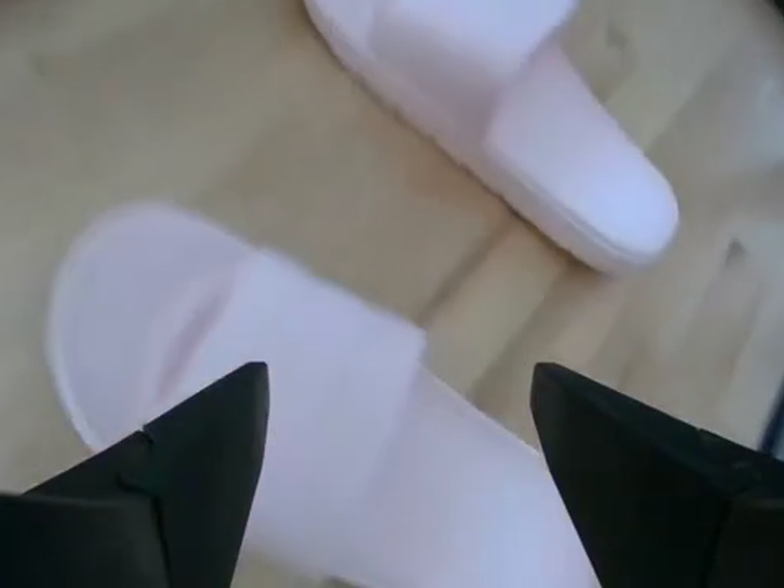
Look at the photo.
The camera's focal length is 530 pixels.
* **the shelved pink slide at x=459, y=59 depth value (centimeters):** 23.8
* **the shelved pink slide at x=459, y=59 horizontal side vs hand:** right
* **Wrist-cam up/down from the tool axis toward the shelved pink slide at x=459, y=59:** up
